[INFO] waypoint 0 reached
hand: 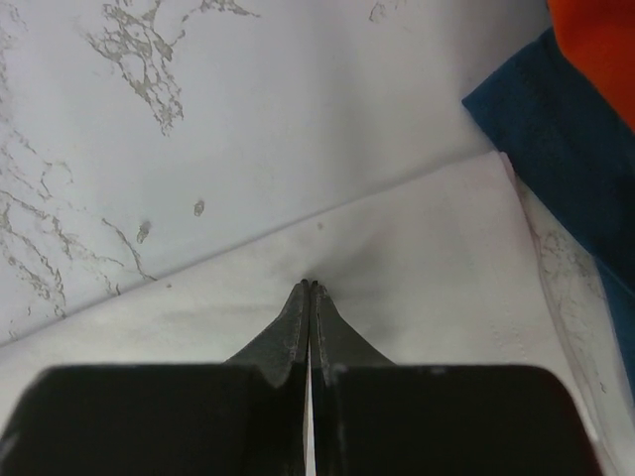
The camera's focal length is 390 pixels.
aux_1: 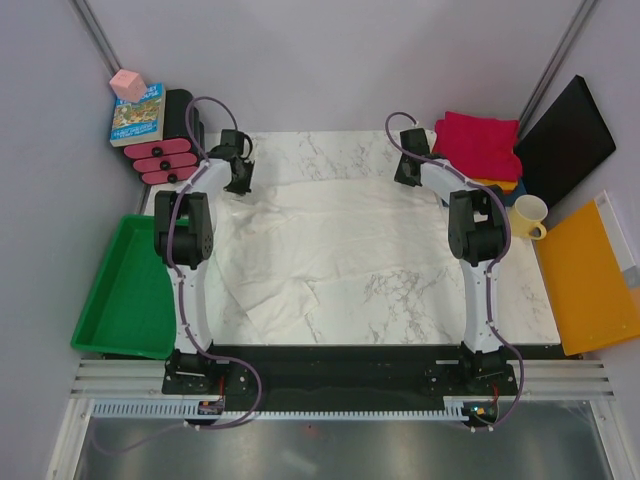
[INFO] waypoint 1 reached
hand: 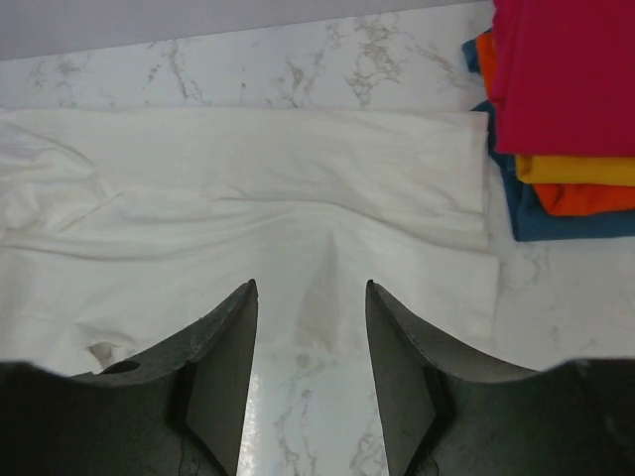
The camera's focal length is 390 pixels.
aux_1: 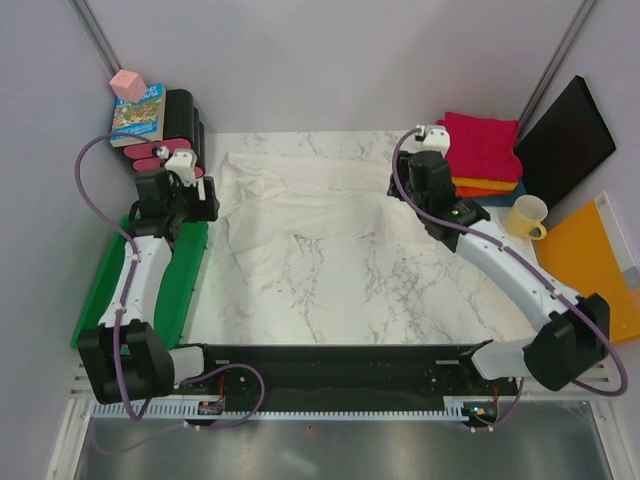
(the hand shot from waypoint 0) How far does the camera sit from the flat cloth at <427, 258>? 14.6 cm
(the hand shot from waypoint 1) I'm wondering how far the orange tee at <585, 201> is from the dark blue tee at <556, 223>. 3.0 cm
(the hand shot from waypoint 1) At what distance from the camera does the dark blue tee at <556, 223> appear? 35.2 cm
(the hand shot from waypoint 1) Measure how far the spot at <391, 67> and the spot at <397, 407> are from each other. 44.6 cm
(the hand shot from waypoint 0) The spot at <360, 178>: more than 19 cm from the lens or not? No
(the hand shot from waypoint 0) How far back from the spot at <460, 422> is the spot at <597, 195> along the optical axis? 9.7 cm
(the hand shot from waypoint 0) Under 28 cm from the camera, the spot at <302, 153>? Yes
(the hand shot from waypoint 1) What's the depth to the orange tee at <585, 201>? 33.4 cm
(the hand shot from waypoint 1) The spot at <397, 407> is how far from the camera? 9.4 cm
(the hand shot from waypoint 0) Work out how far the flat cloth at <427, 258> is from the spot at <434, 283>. 1.0 cm
